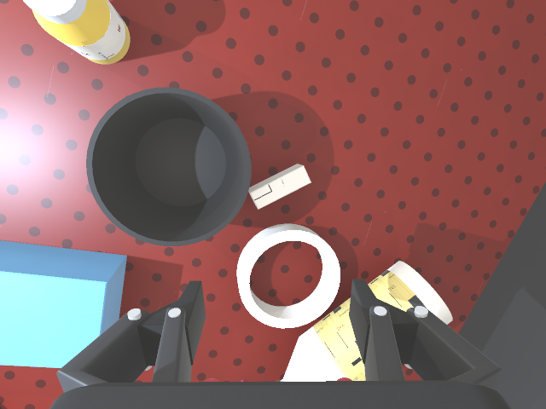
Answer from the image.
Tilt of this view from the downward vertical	15 deg
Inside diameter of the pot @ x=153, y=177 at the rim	9.7 centimeters
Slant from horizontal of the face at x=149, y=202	71 deg
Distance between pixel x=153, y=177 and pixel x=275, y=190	10.4 centimeters
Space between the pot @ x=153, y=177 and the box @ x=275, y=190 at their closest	1.4 centimeters
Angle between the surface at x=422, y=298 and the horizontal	32 deg
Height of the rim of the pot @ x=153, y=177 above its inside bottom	6.9 centimeters
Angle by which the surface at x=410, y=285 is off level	55 deg
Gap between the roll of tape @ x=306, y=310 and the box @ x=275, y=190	2.6 centimeters
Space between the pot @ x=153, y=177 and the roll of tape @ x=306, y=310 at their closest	4.6 centimeters
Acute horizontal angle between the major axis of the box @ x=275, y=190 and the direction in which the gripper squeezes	25 deg
